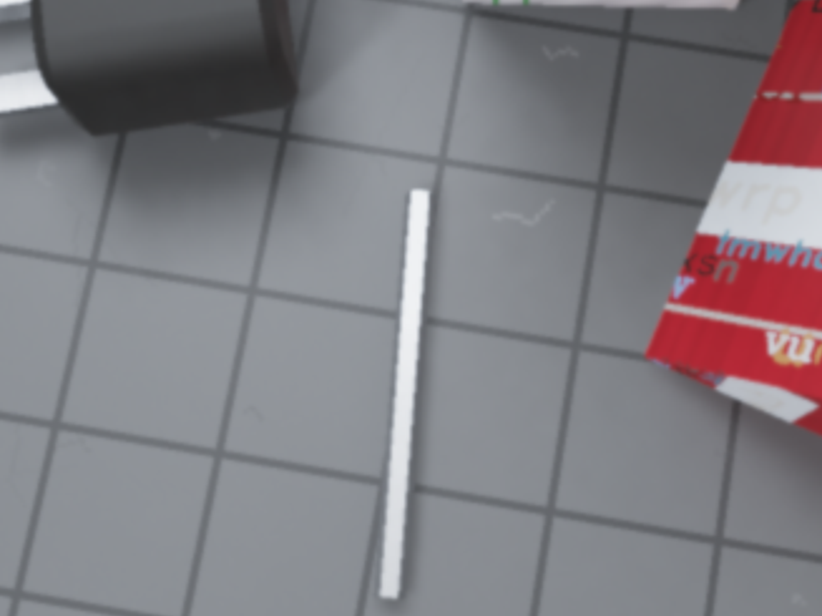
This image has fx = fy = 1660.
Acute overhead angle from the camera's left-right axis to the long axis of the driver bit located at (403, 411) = 86 degrees
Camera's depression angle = 80 degrees
